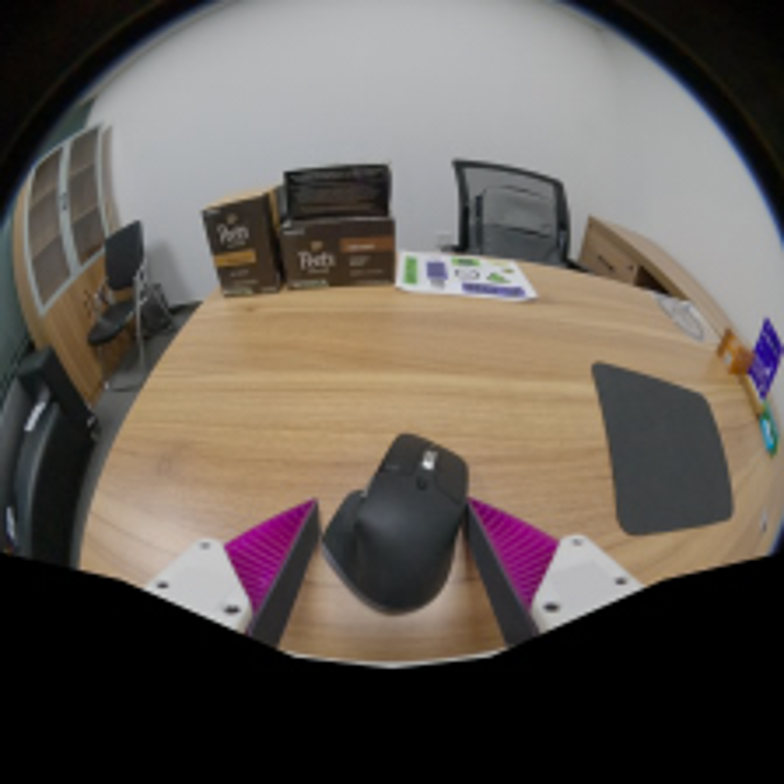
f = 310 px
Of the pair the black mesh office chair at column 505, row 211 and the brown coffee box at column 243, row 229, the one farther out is the black mesh office chair.
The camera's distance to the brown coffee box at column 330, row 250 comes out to 35.8 cm.
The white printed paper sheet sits 43.3 cm from the camera.
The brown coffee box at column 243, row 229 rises 14.3 cm from the table.
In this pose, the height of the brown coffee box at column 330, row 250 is 9.1 cm.
